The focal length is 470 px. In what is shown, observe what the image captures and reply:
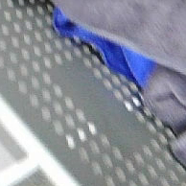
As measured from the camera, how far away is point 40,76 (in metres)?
0.30

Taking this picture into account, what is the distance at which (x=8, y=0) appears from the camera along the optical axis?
330 mm

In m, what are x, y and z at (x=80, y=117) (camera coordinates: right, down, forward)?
(-0.007, 0.014, 0.288)

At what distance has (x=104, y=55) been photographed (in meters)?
0.33

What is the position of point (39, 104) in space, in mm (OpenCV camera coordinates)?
(-30, 6, 280)

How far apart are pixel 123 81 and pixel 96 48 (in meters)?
0.03

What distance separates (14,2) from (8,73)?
0.07 metres

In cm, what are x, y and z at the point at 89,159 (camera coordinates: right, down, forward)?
(-0.1, 3.6, 26.7)

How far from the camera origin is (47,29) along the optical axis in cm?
33.0

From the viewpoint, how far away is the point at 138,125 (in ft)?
1.00

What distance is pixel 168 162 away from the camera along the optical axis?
0.959 ft

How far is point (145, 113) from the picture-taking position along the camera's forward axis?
1.037 ft

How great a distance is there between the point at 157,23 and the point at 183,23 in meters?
0.02

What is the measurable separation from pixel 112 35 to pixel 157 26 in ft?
0.10

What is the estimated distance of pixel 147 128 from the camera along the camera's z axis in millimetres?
308

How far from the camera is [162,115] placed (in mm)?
309
